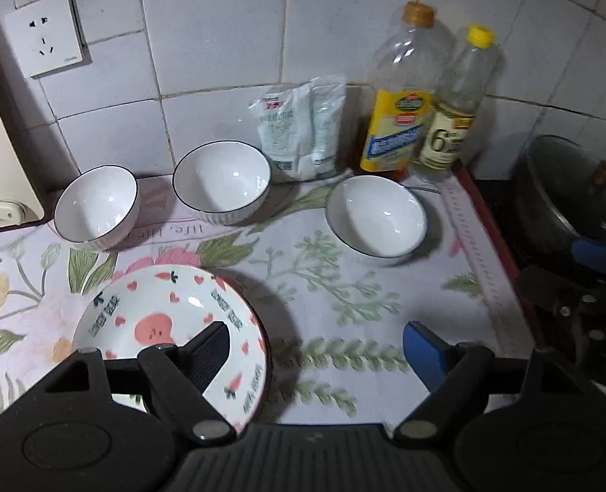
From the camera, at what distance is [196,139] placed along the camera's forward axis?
44.4cm

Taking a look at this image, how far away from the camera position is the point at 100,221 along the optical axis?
421 mm

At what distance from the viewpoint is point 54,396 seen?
0.200 ft

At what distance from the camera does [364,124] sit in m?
0.455

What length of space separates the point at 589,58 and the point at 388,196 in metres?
0.442

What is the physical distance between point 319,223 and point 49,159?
39.9 cm

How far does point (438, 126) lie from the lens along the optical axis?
425mm

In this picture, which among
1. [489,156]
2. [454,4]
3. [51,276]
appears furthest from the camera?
[489,156]

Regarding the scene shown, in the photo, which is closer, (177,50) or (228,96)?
(177,50)

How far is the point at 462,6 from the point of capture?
32.0 cm

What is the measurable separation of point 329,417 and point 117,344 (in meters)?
0.227

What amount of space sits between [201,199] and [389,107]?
0.851 ft

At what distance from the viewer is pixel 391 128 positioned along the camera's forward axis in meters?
0.403

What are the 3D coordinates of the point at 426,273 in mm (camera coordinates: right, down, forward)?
(153, 34, 419)

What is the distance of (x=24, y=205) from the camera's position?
0.382 m

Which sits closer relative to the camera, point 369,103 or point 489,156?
point 369,103

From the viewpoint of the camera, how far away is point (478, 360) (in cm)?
8.7

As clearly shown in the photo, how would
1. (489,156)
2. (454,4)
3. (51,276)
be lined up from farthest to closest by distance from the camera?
(489,156), (51,276), (454,4)

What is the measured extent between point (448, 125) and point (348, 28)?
0.587 feet

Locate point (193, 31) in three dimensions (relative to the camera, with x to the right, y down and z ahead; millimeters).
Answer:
(-119, -229, 315)

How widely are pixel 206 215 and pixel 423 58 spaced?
0.304 metres

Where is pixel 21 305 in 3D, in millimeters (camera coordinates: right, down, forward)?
(-368, 77, 348)
